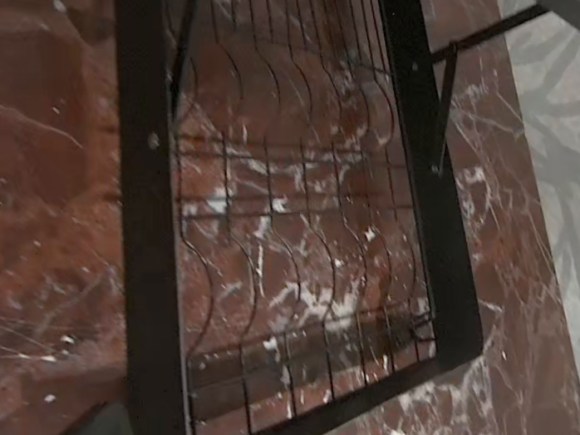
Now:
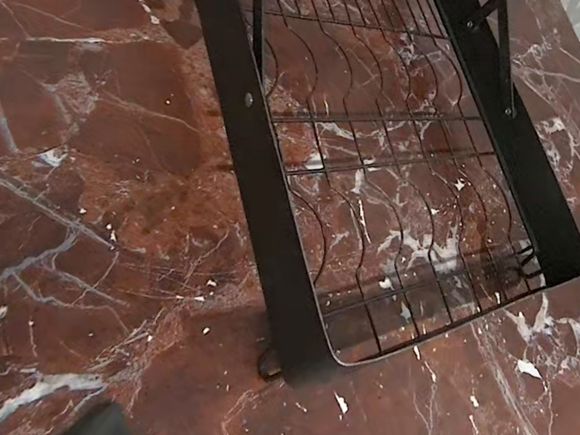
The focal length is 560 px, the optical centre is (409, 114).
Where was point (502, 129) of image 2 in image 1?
[425, 186]
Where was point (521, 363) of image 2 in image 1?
[394, 434]
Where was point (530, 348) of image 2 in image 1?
[407, 417]
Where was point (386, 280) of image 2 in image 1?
[272, 340]
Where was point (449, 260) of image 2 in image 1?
[343, 319]
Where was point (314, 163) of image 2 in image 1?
[218, 199]
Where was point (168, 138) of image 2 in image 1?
[47, 156]
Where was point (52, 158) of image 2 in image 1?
out of view
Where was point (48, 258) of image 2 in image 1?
out of view
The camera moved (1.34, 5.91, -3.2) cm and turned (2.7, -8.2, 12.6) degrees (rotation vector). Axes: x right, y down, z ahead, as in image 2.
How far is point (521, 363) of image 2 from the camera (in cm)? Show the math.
Same point in image 1: (394, 434)
Lens distortion: small, but non-square pixels can throw off triangulation
Estimated depth ≈ 47.2 cm
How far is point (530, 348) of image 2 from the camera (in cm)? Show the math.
Same point in image 1: (407, 417)
Lens distortion: small, but non-square pixels can throw off triangulation
Estimated depth ≈ 48.8 cm
